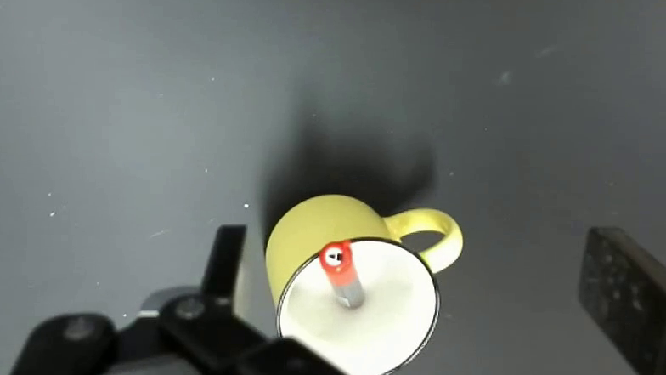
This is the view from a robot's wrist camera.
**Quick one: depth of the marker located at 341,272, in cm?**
around 32 cm

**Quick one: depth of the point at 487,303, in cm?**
around 49 cm

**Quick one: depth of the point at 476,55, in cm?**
around 42 cm

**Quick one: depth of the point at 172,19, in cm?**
around 36 cm

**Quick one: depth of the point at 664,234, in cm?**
around 51 cm

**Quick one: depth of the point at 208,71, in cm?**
around 37 cm

